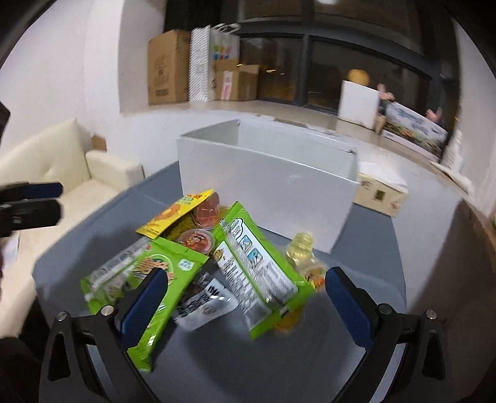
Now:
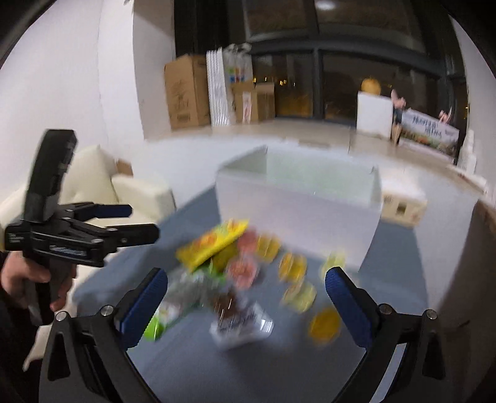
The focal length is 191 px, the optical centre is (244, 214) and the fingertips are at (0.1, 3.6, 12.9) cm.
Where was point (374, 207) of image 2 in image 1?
[349, 180]
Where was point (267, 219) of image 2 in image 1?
[232, 191]
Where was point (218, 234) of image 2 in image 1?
[181, 204]
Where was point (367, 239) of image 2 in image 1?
[340, 219]
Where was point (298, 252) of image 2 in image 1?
[263, 226]
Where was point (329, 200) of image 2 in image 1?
[302, 167]
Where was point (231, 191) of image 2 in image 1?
[194, 156]
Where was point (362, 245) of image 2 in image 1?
[333, 225]
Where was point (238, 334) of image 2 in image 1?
[198, 313]
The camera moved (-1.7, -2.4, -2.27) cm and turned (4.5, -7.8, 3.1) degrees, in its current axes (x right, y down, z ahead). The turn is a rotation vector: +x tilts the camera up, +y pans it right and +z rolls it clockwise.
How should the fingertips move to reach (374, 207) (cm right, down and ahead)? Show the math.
Same point in image 1: (349, 180)
Lens distortion: too large to triangulate
Depth by eye ≈ 20.5 cm
Right of the camera ≈ 16.7 cm
Down from the camera ≈ -0.9 cm
Offset = (right, down, depth) - fingertips = (16.7, -0.9, 20.5) - (0.1, 3.6, 12.9) = (16.6, -4.5, 7.6) cm
Is that point where the fingertips would close? no
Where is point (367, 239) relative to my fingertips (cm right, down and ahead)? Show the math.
Same point in image 1: (340, 219)
Lens distortion: too large to triangulate
Depth by eye ≈ 23.1 cm
Right of the camera ≈ 17.7 cm
Down from the camera ≈ 3.6 cm
Offset = (right, down, depth) - fingertips = (17.7, 3.6, 23.1) - (0.1, 3.6, 12.9) = (17.6, 0.0, 10.2) cm
Is that point where the fingertips would close? no
